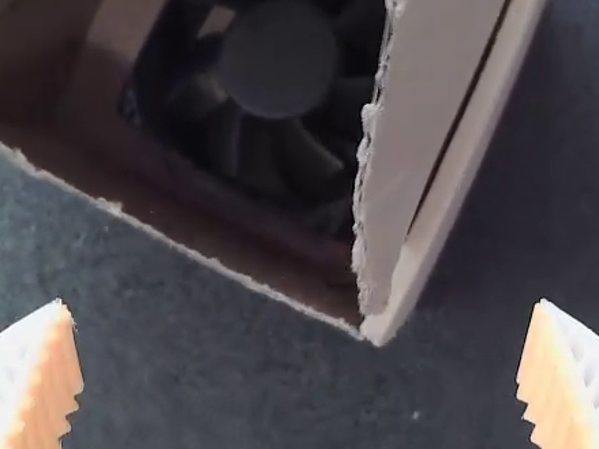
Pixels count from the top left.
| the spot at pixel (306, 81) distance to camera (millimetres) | 242 |
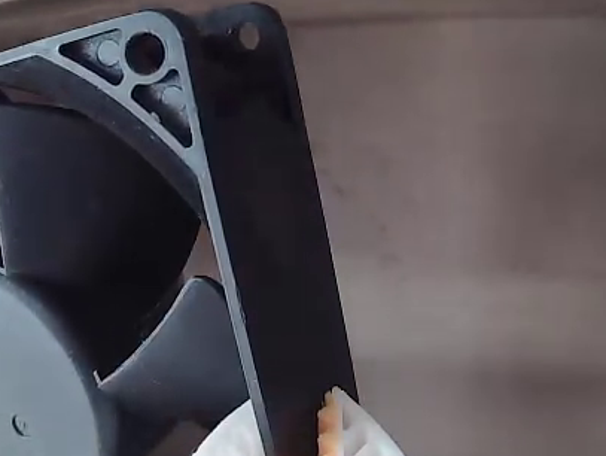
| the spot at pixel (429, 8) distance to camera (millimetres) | 183 |
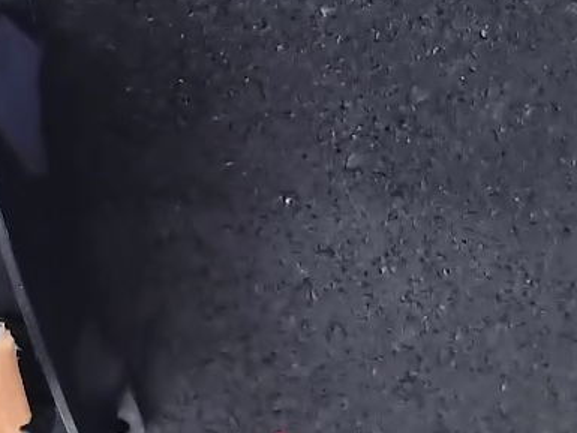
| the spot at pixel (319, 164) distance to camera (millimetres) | 124 |
